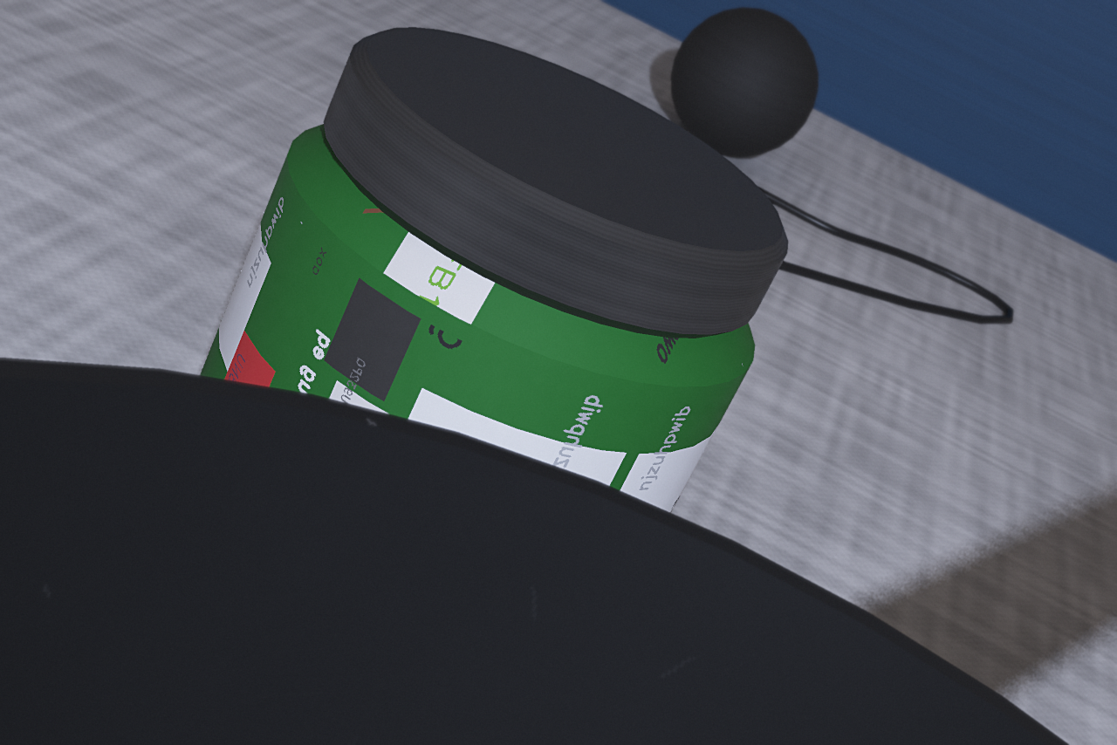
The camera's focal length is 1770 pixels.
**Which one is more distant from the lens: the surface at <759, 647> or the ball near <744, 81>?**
The ball near <744, 81>

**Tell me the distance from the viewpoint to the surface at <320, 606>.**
0.172 m

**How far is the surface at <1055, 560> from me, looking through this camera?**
0.470 m

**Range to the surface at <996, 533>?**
0.469 m

